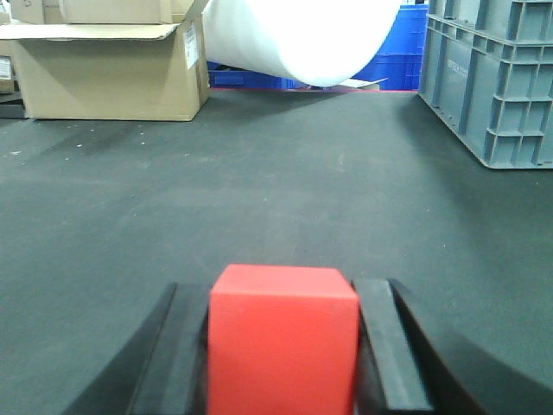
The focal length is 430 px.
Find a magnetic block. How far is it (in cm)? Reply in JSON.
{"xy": [282, 335], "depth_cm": 9.0}
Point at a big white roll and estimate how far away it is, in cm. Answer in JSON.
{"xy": [317, 42], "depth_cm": 115.7}
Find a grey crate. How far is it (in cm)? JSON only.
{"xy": [486, 86], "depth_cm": 82.5}
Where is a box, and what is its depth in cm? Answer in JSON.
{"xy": [116, 71], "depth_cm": 108.9}
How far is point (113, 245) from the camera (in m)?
0.62
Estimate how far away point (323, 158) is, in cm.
88.6
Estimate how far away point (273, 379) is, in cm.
9.1
